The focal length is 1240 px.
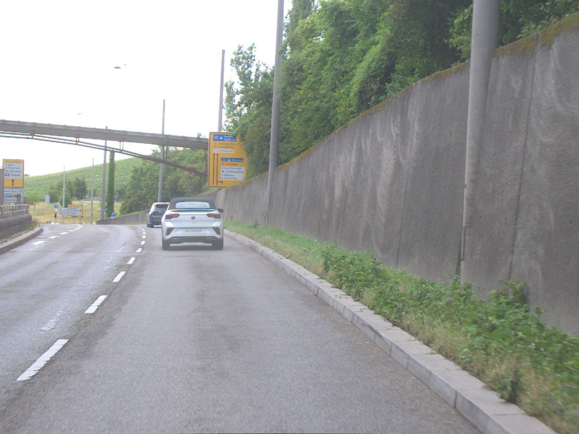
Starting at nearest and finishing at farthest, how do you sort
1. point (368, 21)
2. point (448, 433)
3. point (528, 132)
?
point (448, 433)
point (528, 132)
point (368, 21)

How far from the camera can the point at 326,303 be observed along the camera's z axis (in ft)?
60.1

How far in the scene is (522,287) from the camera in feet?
42.0

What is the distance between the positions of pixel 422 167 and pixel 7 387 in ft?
38.6

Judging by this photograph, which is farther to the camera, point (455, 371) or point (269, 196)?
point (269, 196)

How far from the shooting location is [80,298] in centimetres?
1885

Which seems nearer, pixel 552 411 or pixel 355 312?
pixel 552 411

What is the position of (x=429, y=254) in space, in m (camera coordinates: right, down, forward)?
(2.13, 0.57, 18.98)

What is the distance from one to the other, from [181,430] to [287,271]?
17.9 metres

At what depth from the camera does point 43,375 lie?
35.4 feet

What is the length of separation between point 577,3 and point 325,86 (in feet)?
88.2

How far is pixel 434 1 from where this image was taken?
82.1 ft

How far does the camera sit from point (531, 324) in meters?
10.3

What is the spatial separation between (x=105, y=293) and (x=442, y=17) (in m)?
9.54

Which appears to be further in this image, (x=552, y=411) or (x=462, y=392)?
(x=462, y=392)

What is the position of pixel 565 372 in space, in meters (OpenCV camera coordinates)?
(1.98, 1.11, 8.96)

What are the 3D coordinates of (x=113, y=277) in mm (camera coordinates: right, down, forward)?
(-3371, 1156, 23620)

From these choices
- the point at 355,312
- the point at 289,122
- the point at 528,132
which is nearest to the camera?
the point at 528,132

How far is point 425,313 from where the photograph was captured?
13.3m

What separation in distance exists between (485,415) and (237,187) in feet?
223

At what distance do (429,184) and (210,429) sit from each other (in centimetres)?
1217

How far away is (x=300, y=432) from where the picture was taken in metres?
8.22

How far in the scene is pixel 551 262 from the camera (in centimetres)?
1235
